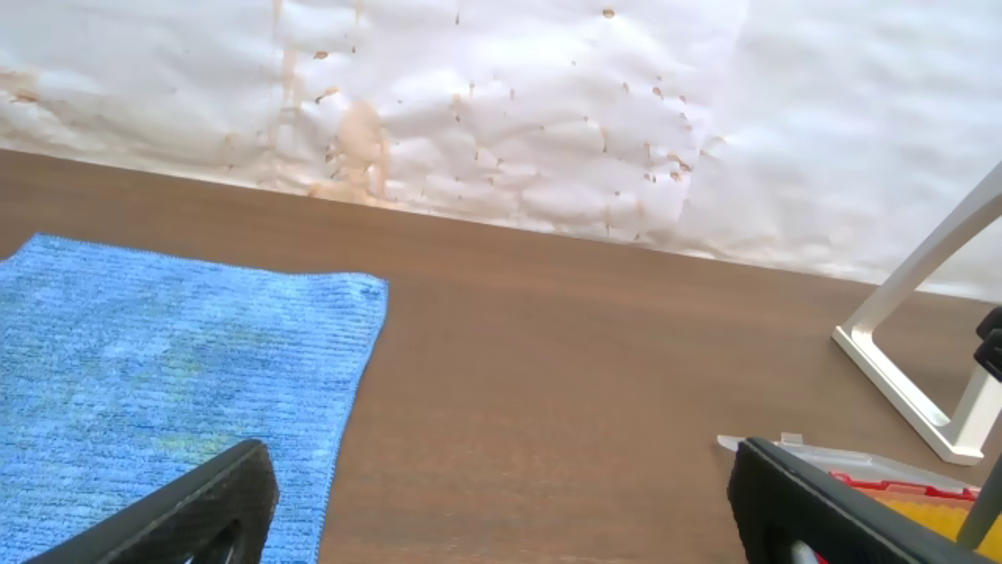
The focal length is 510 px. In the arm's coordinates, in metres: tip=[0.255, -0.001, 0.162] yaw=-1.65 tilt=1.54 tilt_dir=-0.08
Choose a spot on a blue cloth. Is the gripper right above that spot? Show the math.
Blue cloth: pixel (176, 357)
Going straight down, the gripper lands: below the image
Offset right in the image ≈ -0.196 m
Offset up in the image ≈ 0.190 m
Image right, in the arm's axes = (cos(yaw), sin(yaw)) = (cos(-1.65), sin(-1.65)) = (-0.079, -0.997)
Image up, in the arm's axes = (-sin(yaw), cos(yaw)) = (0.997, -0.079)
Move = offset right × image right + offset up × image up = -0.196 × (-0.079, -0.997) + 0.190 × (0.997, -0.079) = (0.205, 0.180) m
New position = tip + move = (0.255, -0.001) + (0.205, 0.180) = (0.460, 0.179) m
Length of the move = √(0.205² + 0.180²) = 0.273 m
Lined up (within 0.02 m)? 0.273 ≥ 0.02, so no
